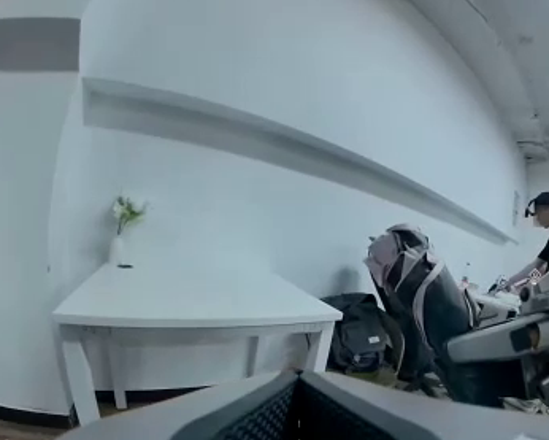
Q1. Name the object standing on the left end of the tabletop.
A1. It is a white vase holding flowers and green leaves.

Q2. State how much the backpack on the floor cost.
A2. Can't tell from the photo.

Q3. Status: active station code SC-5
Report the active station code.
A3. The active station code is SC-5.

Q4. which one is more distant the spot at pixel <448, 210> or the white table at pixel <192, 310>
A4. spot at pixel <448, 210>

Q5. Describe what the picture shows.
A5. A wide-angle view of a white room shows a white table with a vase of flowers, a dark backpack on the floor, a chair draped with clothing or bags, and a person in a dark cap at the right edge.

